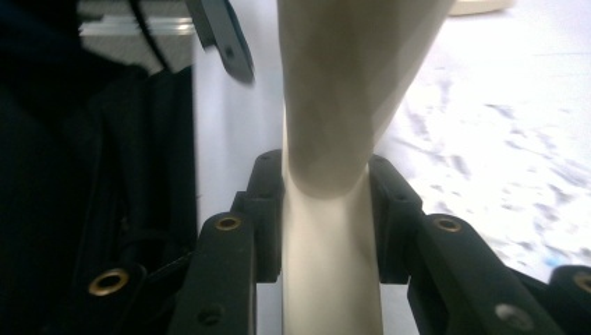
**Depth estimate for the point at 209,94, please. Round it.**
around 24 centimetres

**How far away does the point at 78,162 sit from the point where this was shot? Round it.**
around 24 centimetres

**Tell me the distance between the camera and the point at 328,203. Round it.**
around 9 centimetres

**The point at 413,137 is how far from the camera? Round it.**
around 24 centimetres

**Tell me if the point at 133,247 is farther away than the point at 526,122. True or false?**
false

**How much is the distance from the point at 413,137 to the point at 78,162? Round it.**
around 27 centimetres

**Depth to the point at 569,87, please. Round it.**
around 29 centimetres

